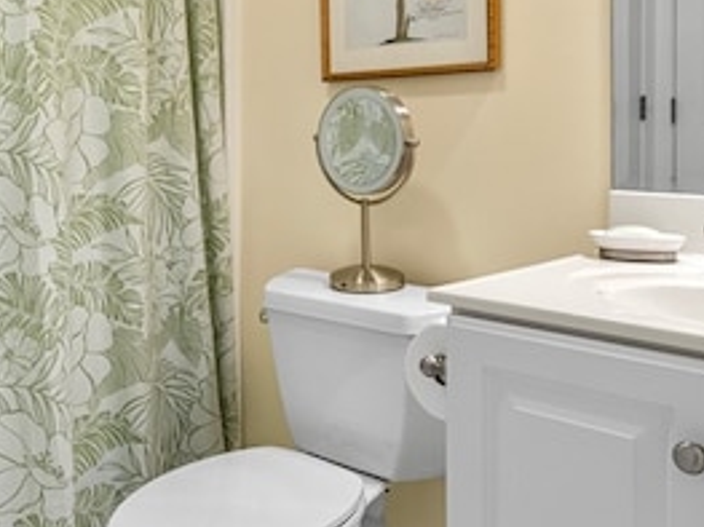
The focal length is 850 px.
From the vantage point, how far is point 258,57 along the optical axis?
2.02 metres

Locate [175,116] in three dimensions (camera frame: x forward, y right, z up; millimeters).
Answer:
(1941, -418, 348)

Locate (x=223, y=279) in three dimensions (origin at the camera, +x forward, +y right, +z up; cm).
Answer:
(209, -32, -4)

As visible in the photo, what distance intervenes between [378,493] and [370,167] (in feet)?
1.97

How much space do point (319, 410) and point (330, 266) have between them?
0.37 metres

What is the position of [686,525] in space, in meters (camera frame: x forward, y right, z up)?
(1.02, 0.34, -0.27)

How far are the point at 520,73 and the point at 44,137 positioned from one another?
36.9 inches

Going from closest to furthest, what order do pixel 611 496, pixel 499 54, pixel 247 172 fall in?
pixel 611 496 → pixel 499 54 → pixel 247 172

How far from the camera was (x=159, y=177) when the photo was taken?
6.38 ft

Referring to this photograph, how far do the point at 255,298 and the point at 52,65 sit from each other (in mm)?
777

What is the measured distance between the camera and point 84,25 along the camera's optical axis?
67.4 inches

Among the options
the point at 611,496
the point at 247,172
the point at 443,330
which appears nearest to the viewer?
the point at 611,496

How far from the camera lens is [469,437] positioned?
1157mm

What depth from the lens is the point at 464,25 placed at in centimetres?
167

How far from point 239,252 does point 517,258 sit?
29.0 inches

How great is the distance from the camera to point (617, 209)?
156 centimetres

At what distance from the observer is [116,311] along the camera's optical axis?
1.85 meters

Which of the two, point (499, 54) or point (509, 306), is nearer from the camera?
point (509, 306)

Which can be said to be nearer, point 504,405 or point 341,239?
point 504,405

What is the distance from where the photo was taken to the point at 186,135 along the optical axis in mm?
1958

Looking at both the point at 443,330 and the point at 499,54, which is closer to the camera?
the point at 443,330

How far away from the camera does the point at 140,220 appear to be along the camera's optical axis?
184cm

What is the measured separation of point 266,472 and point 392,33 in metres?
0.90
